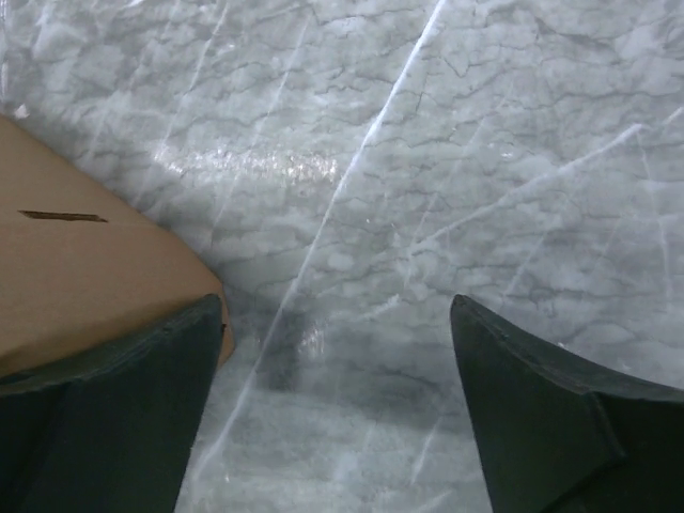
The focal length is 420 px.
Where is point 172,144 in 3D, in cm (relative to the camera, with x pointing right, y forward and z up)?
(-7.2, 17.1, 4.5)

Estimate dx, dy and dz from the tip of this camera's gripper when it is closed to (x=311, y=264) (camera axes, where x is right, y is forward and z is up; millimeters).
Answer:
(-10, 17, 14)

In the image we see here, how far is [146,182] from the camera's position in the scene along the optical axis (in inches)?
6.82

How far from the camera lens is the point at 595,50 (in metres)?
0.148

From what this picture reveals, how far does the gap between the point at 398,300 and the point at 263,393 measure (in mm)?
68

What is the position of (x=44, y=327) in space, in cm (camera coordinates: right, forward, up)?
(-6.8, 9.2, -1.6)

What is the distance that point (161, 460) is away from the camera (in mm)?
104

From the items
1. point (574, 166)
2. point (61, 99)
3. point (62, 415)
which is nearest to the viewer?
point (62, 415)

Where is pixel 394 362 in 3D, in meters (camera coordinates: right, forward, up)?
(0.018, 0.165, -0.043)

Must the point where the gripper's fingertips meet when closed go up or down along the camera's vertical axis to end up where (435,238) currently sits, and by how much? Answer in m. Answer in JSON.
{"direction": "up", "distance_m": 0.024}

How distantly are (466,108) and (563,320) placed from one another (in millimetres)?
87

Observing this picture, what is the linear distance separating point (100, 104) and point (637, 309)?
0.226 m

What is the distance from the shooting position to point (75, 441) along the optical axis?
72 millimetres

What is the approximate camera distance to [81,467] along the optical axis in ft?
0.241

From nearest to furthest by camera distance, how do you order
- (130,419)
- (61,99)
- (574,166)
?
(130,419), (574,166), (61,99)

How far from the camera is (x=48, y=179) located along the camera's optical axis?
0.148 metres

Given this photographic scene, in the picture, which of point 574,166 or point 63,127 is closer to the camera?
point 574,166

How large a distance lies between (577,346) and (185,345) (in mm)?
137

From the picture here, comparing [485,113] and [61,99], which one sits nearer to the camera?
[485,113]

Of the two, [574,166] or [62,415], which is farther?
[574,166]

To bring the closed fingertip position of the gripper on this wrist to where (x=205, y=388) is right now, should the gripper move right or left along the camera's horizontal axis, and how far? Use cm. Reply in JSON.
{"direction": "left", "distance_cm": 4.1}

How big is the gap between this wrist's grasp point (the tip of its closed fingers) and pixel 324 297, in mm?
18

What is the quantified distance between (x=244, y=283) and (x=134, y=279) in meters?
0.049

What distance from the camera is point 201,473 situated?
0.179 metres

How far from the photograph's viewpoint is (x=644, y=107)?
0.147 metres

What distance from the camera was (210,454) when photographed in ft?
0.584

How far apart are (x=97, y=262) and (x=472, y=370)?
0.375 ft
